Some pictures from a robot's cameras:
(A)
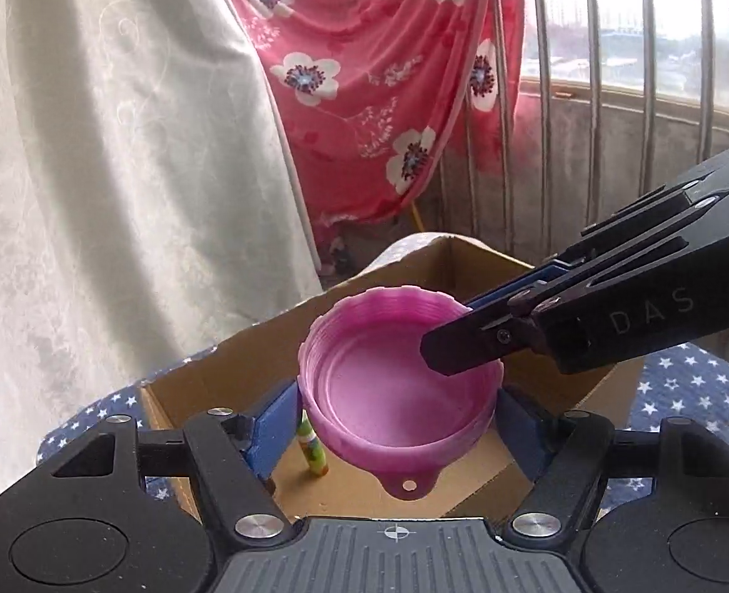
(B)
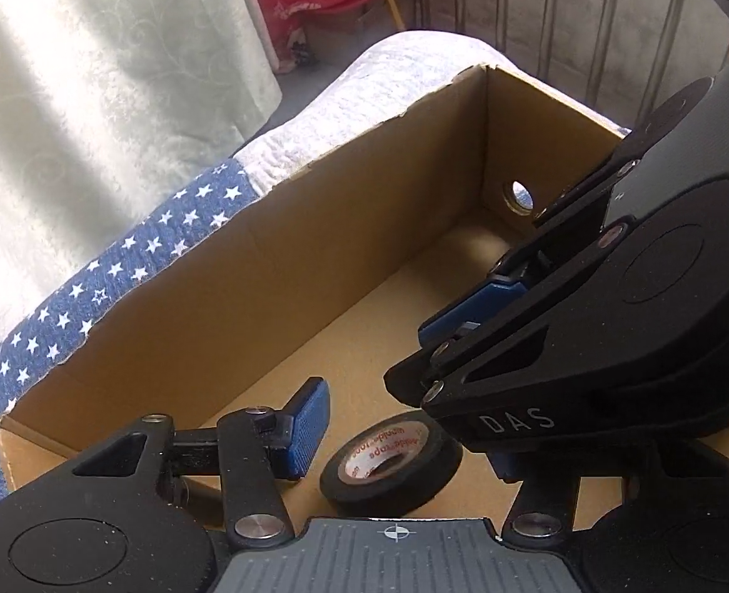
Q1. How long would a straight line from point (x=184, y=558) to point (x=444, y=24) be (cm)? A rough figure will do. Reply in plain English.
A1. About 140 cm, straight-line.

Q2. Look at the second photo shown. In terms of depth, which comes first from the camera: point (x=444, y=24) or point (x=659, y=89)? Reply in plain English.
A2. The nearer one is point (x=659, y=89).

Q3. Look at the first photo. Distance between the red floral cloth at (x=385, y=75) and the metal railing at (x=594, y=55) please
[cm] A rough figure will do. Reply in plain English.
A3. Looks like 59 cm.

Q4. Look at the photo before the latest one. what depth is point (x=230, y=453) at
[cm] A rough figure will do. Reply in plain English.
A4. Estimated at 8 cm.

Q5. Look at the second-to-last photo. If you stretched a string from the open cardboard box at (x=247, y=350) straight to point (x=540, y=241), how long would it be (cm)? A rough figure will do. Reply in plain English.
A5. I'd say 113 cm.

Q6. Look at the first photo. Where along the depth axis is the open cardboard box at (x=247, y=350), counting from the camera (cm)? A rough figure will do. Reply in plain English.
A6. Looks like 35 cm.

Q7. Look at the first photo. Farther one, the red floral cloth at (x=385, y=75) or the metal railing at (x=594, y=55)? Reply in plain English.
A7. I think the red floral cloth.

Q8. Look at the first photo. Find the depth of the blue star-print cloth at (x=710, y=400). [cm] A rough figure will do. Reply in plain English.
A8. Its depth is about 28 cm.

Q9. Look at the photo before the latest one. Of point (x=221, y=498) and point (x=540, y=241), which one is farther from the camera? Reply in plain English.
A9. That's point (x=540, y=241).

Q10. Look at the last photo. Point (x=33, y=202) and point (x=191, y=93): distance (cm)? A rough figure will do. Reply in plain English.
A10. Somewhere around 40 cm.

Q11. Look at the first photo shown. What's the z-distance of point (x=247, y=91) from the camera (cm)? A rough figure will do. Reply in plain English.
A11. 100 cm, roughly.

